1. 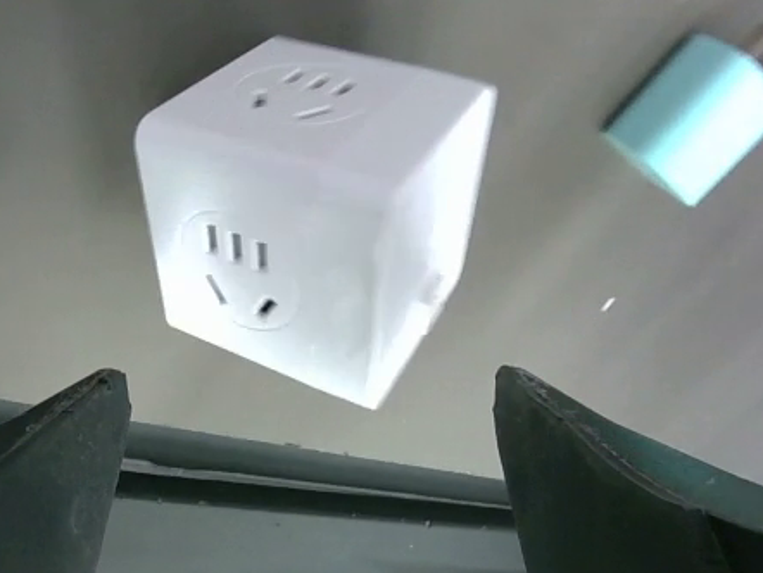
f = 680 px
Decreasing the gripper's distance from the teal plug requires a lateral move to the right.
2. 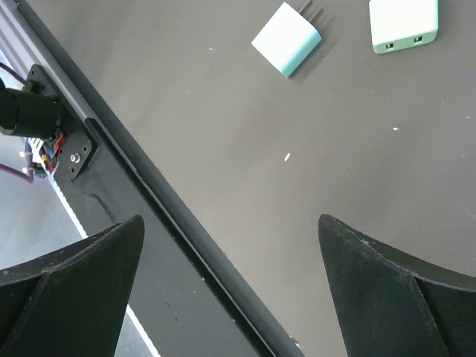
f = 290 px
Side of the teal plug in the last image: right.
